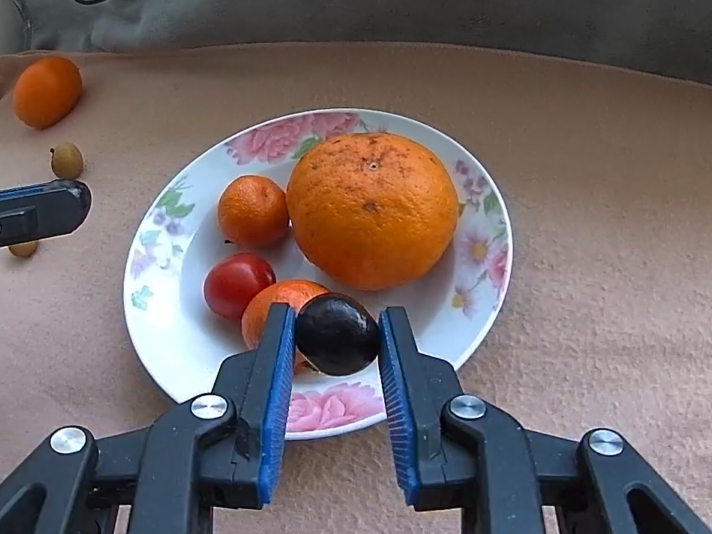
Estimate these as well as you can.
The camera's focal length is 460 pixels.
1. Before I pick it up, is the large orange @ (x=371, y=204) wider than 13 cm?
Nope.
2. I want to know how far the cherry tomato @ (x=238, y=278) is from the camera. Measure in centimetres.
19.6 cm.
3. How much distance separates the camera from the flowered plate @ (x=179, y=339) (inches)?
7.5 in.
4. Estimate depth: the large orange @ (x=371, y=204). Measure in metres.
0.174 m.
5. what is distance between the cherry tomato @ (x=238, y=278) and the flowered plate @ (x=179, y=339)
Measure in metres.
0.038 m.
